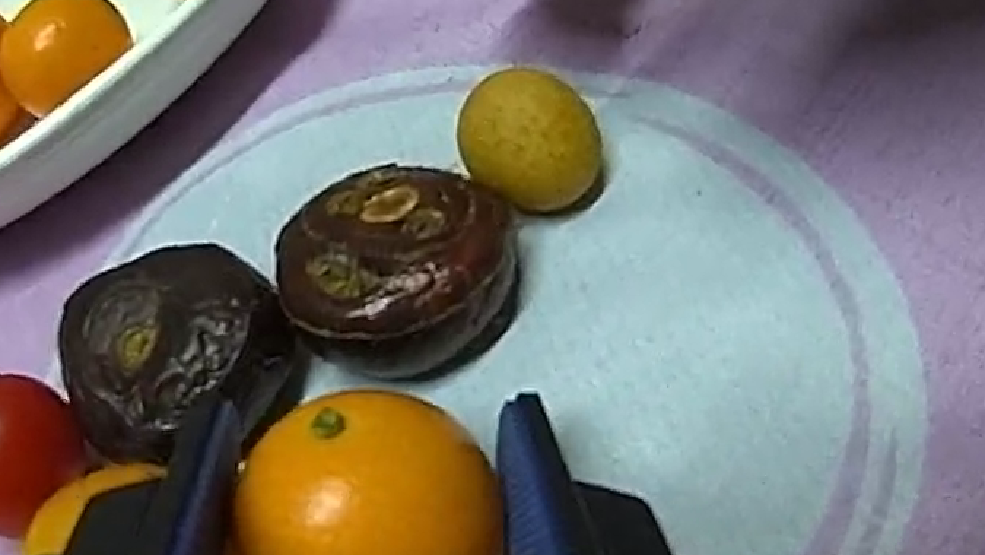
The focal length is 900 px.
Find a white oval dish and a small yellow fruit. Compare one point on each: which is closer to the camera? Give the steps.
White oval dish: at (73, 167), depth ≈ 19.7 cm
Small yellow fruit: at (528, 140), depth ≈ 15.5 cm
Depths: 15.5 < 19.7
Closer: small yellow fruit
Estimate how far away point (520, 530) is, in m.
0.10
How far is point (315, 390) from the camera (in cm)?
15.7
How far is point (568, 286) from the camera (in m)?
0.15
